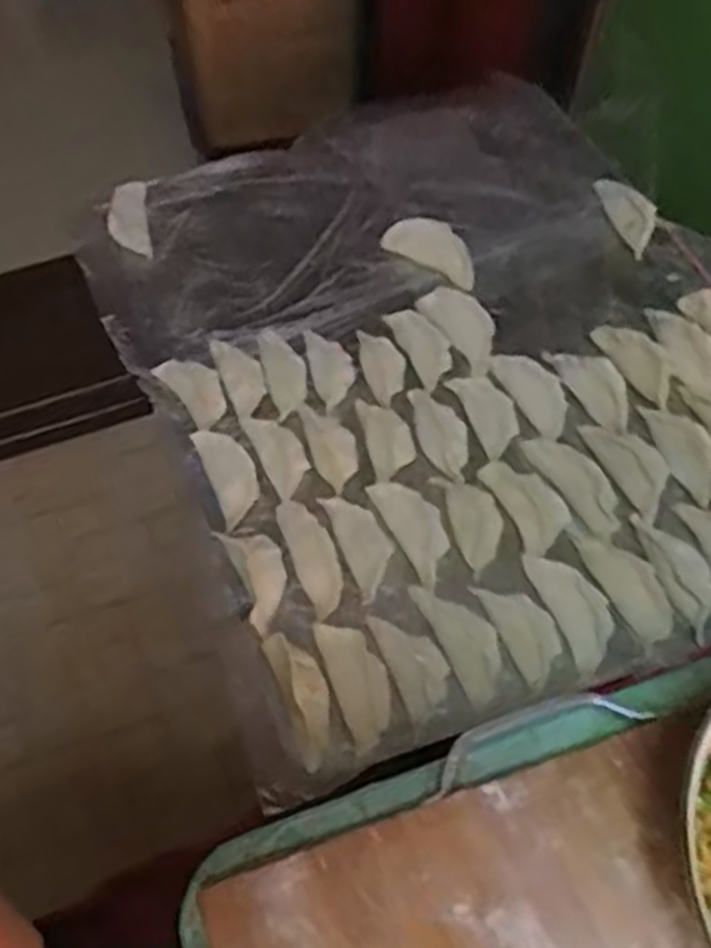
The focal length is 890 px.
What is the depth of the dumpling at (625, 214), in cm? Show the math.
Edges: (595, 182), (646, 249)
Real span ≈ 6.3 cm
Apparent span = √((646 - 595)² + (249 - 182)²) = 84 px
Distance from the camera = focal length × real span / apparent span = 890 × 6.3 / 84 = 66.8 cm
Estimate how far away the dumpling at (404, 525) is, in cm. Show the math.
Edges: (374, 484), (435, 581)
Real span ≈ 7.0 cm
Apparent span = √((435 - 374)² + (581 - 484)²) = 115 px
Distance from the camera = focal length × real span / apparent span = 890 × 7.0 / 115 = 54.2 cm
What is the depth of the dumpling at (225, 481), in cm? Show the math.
Edges: (197, 432), (235, 528)
Real span ≈ 6.6 cm
Apparent span = √((235 - 197)² + (528 - 432)²) = 103 px
Distance from the camera = focal length × real span / apparent span = 890 × 6.6 / 103 = 57.0 cm
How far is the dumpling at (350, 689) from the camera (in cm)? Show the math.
Edges: (321, 623), (368, 753)
Real span ≈ 7.8 cm
Apparent span = √((368 - 321)² + (753 - 623)²) = 138 px
Distance from the camera = focal length × real span / apparent span = 890 × 7.8 / 138 = 50.3 cm
